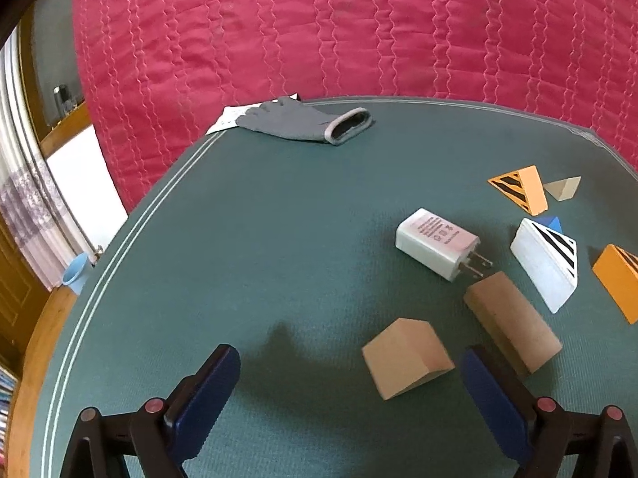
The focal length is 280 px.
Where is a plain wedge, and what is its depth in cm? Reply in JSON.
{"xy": [407, 366], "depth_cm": 11.2}
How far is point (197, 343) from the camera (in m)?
0.141
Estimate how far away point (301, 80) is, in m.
0.408
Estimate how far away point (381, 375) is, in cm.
12.1
